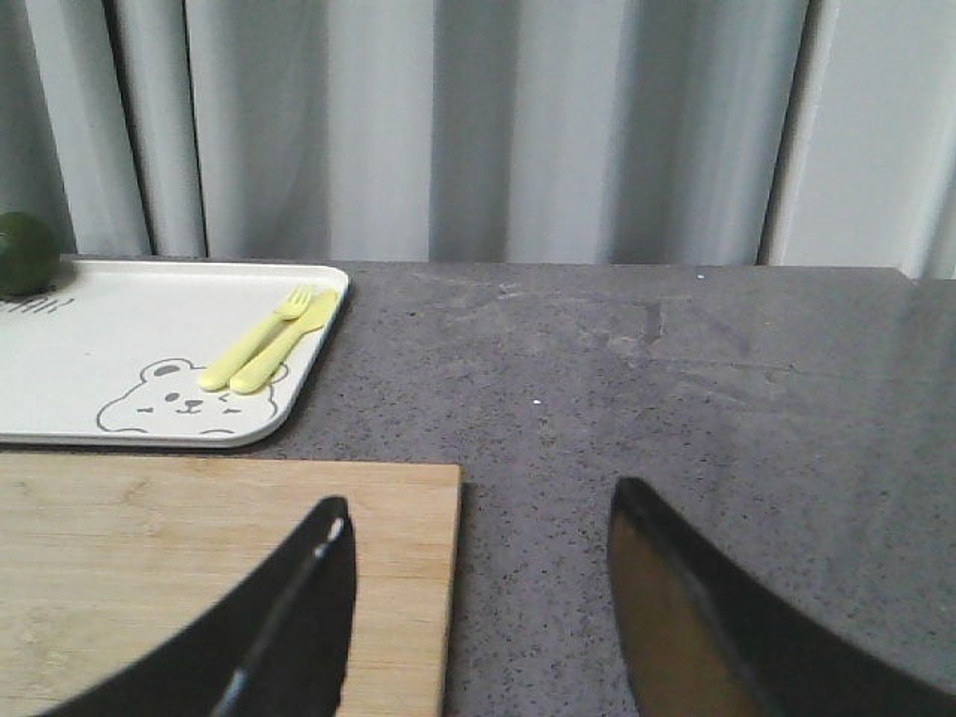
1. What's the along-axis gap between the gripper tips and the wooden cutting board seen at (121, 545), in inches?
7.9 inches
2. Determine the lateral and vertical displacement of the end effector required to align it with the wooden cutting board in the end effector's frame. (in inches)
6.9 inches left, 5.8 inches down
